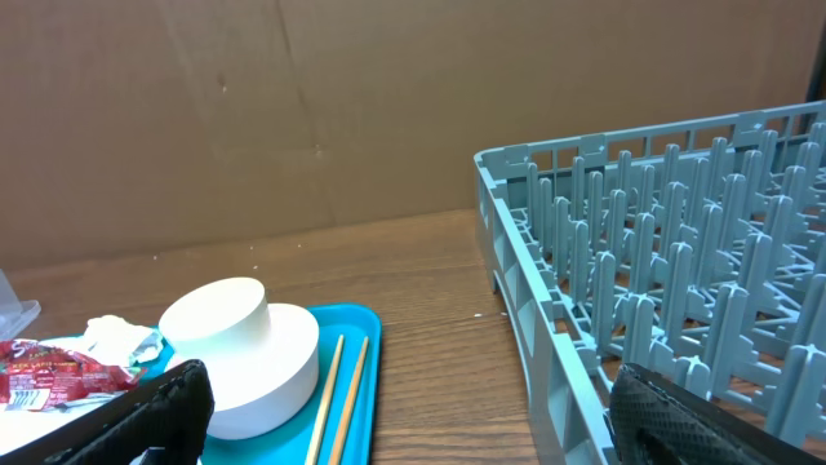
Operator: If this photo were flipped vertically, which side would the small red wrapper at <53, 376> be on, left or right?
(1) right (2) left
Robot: 2
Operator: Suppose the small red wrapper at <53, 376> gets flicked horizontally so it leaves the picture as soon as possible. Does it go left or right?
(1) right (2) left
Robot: 2
